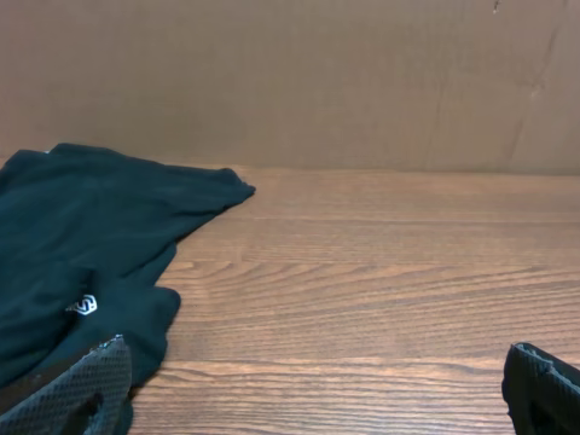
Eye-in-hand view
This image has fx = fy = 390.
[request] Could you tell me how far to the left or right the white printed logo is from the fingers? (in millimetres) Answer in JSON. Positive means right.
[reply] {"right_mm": -185}
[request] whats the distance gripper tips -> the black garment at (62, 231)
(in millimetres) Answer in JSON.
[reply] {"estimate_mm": 394}
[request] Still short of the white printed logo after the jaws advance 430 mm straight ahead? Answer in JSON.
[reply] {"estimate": false}
